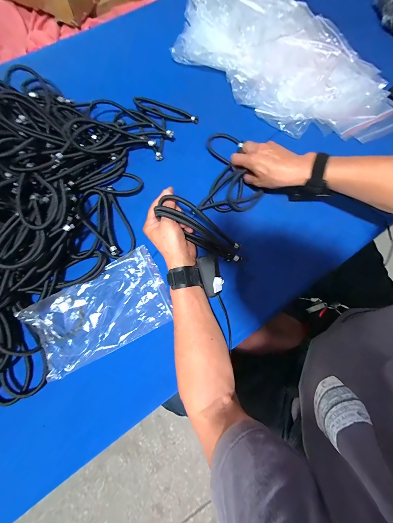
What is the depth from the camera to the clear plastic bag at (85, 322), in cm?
37.3
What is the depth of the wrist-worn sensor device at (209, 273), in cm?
34.3
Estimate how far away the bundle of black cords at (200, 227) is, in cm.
36.6
